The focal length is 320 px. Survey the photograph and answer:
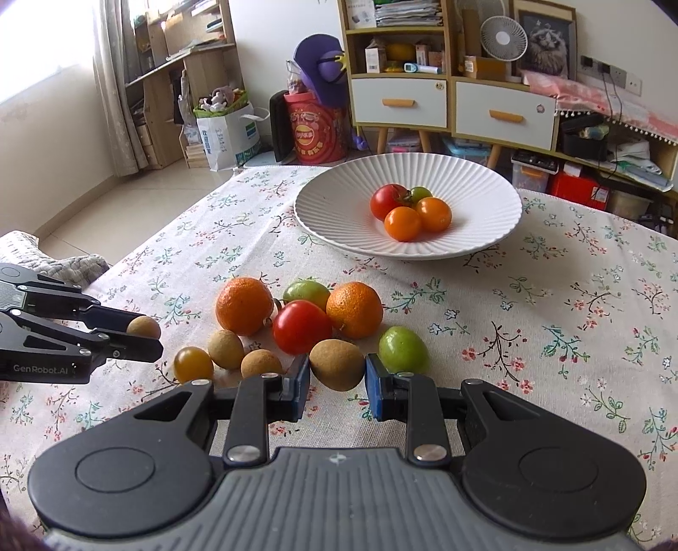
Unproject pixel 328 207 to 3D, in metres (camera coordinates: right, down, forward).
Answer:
(-0.008, -0.076, 0.292)

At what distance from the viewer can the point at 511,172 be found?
1.04 m

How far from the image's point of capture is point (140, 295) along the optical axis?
0.903 feet

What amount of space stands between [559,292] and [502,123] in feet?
3.05

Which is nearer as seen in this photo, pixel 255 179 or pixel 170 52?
pixel 255 179

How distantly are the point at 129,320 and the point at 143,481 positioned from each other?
190 millimetres

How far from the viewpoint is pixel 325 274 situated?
0.26 m

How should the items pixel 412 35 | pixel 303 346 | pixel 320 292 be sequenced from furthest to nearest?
pixel 412 35
pixel 320 292
pixel 303 346

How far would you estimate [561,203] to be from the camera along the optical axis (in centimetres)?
30.3

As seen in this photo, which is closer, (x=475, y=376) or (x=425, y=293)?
(x=475, y=376)

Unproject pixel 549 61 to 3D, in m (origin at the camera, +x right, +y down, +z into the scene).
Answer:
(0.815, -0.865, 0.754)

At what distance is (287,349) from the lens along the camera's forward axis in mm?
192

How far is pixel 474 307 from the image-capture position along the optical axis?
0.693 feet

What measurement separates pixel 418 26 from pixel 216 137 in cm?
106.9

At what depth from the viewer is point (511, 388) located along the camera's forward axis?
6.35 inches

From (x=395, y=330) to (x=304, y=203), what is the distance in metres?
0.16

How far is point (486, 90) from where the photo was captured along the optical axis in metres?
0.80
